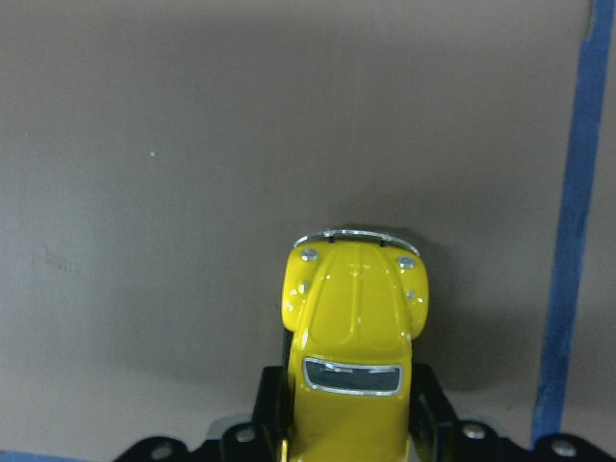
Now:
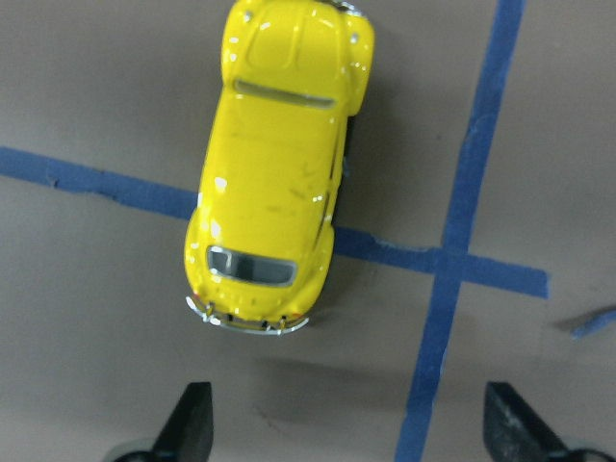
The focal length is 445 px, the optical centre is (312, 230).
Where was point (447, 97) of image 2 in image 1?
[510, 363]
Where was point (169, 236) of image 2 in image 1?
out of view
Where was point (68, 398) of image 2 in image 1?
out of view
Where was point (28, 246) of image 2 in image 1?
out of view
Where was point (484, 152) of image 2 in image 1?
[555, 410]
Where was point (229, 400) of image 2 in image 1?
out of view
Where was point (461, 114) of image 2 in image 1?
[527, 377]
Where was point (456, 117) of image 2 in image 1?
[523, 381]
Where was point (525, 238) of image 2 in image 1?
out of view
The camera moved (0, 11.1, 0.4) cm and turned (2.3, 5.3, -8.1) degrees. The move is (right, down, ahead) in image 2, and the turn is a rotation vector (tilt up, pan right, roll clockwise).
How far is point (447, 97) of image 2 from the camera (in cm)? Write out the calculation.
Match in image 1: (510, 363)
Lens distortion: small
Without the rotation = (510, 363) rotated by (-2.3, -5.3, 8.1) degrees = (444, 401)
Parallax in y = 401 - 97 = 304 px
Pixels from centre = 401 - 230 = 171 px
Depth = (focal length * move down - pixels from centre * move ahead) / parallax = (445 * 11.1 - 171 * 0.4) / 304 = (4939.5 - 68.4) / 304 = 4871.1 / 304 = 16.0 cm
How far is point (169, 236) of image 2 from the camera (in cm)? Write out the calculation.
Match in image 1: out of view, so can't triangulate
Depth: about 15.9 cm
